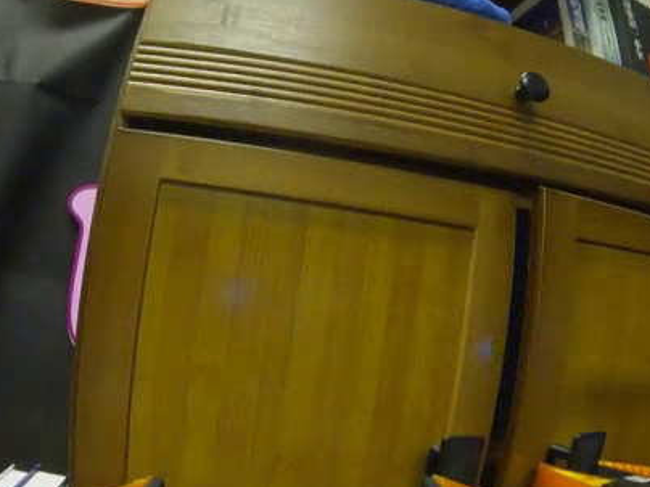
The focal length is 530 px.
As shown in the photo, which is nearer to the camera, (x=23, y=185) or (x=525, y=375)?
(x=525, y=375)

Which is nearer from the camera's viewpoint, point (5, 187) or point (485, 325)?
point (485, 325)

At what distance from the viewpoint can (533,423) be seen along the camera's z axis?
0.32m

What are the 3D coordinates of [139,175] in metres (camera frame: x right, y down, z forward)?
(-0.103, -0.043, 0.272)

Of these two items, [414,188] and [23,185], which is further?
[23,185]

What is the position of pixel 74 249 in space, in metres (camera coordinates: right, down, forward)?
(-0.367, 0.010, 0.693)

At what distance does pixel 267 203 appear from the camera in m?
0.29

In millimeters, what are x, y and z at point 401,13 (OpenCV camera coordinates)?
(58, -190, 339)

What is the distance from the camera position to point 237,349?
0.28m

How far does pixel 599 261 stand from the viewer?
1.130 ft

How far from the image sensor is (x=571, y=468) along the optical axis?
28.3 centimetres

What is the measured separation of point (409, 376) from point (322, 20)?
27.3cm

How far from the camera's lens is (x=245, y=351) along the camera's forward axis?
283 millimetres

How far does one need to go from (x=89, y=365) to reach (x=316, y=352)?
13.0 cm

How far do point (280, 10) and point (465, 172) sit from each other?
0.18m

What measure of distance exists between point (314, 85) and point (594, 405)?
0.33m

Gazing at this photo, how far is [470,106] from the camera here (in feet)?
1.09

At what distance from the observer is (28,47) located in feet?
2.13

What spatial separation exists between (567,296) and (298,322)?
190 mm

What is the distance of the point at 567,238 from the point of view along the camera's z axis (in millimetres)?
334

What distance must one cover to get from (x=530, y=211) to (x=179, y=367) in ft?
0.84
